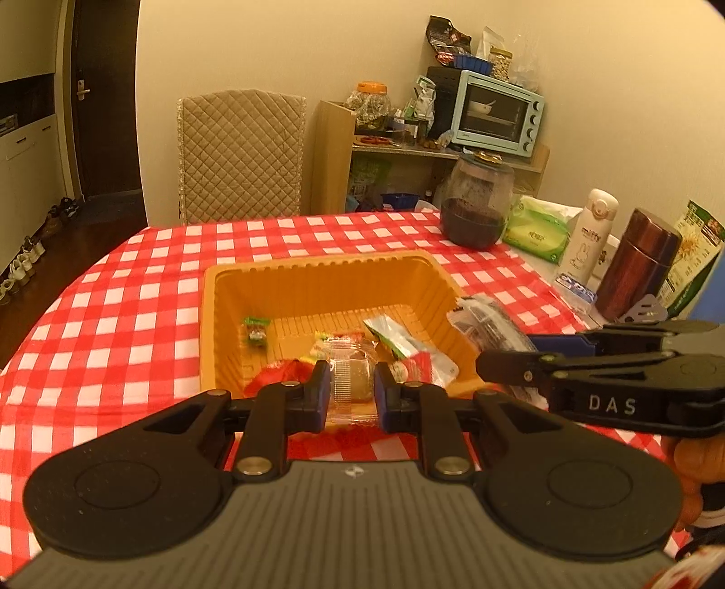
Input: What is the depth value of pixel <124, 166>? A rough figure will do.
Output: 228 centimeters
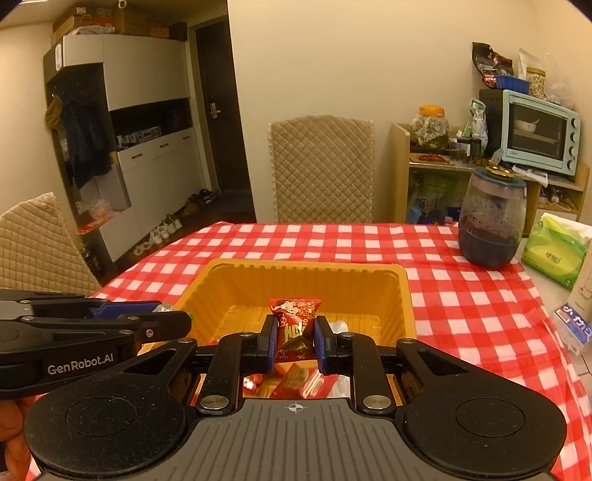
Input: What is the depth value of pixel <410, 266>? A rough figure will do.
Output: 43 centimeters
